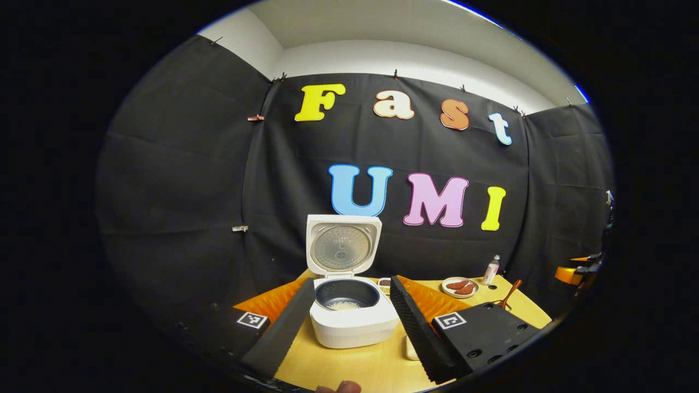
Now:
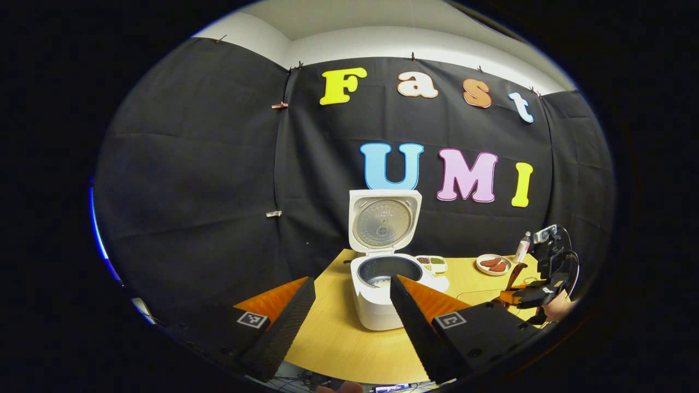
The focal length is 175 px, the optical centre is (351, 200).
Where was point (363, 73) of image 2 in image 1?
[342, 90]
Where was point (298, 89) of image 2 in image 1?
[277, 102]
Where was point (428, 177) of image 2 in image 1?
[395, 202]
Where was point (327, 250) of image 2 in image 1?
[293, 267]
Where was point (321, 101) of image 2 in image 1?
[296, 117]
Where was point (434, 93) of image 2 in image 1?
[410, 114]
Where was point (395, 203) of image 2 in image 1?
[354, 229]
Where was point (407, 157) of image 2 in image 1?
[375, 181]
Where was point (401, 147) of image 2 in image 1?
[369, 170]
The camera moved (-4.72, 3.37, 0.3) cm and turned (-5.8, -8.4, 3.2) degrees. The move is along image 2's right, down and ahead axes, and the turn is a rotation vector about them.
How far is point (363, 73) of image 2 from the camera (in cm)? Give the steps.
Same point in image 1: (342, 90)
Lens distortion: too large to triangulate
Depth by eye: about 77.7 cm
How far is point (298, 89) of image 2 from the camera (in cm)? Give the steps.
Same point in image 1: (277, 102)
Lens distortion: too large to triangulate
Depth by eye: about 86.7 cm
